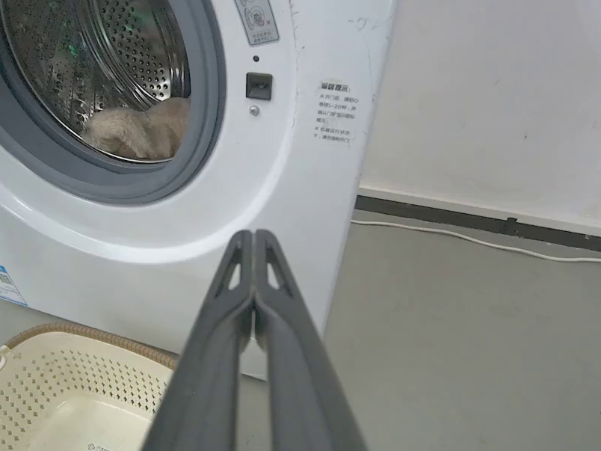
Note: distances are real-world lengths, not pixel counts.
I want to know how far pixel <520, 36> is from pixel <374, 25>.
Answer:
~23.6 inches.
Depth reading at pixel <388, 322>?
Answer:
~28.6 inches.
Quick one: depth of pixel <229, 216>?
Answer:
~15.7 inches.
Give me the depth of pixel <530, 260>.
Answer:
~34.9 inches.
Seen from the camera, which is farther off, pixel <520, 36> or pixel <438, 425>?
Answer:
Pixel <520, 36>.
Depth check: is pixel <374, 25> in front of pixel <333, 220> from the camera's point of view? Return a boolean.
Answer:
True
